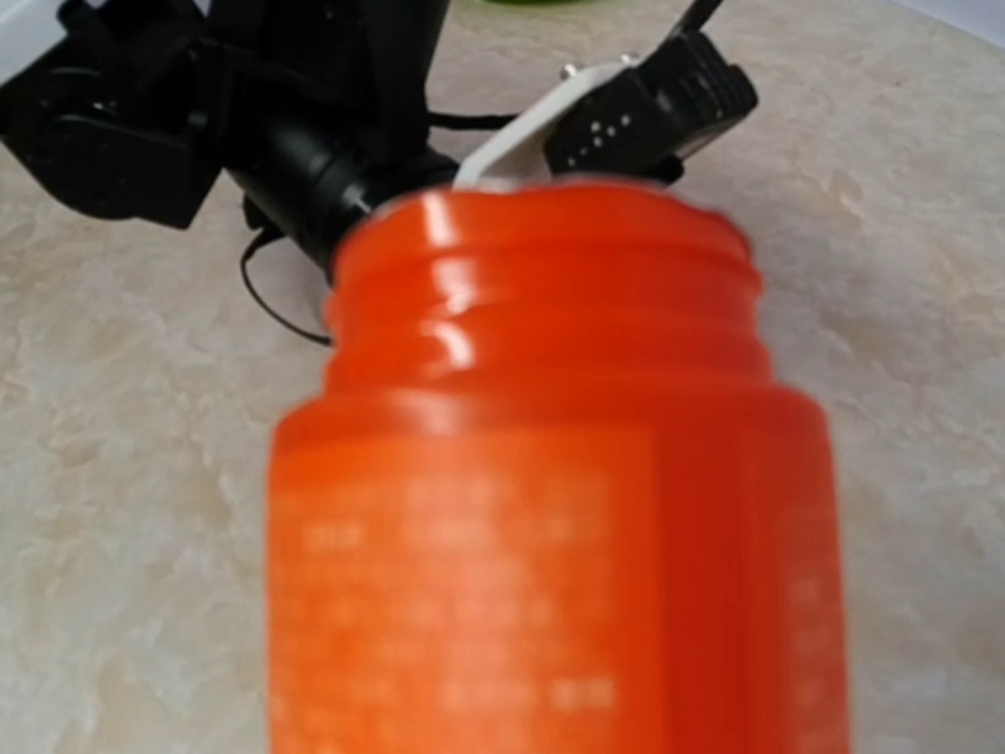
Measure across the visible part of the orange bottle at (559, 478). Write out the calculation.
True size ≈ 4.7 cm
Edge pixels: (272, 478), (830, 478)
Apparent size = 830 - 272 = 558 px
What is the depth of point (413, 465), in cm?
6.3
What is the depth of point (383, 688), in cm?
6.2
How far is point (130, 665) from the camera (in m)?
0.27
